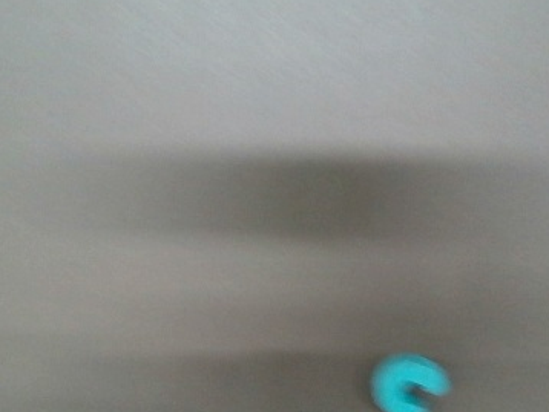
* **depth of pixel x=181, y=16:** 0.208 meters
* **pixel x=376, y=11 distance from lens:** 0.204 meters
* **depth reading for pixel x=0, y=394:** 0.241 meters
